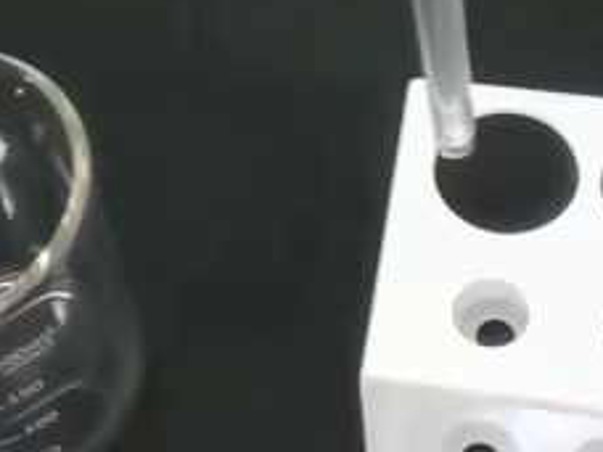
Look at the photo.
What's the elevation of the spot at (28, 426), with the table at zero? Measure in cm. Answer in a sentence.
It's 3.8 centimetres up.
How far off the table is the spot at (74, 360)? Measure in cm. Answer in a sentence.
Its height is 5.0 centimetres.
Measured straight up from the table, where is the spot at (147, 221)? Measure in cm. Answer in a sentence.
It's 0.0 centimetres up.
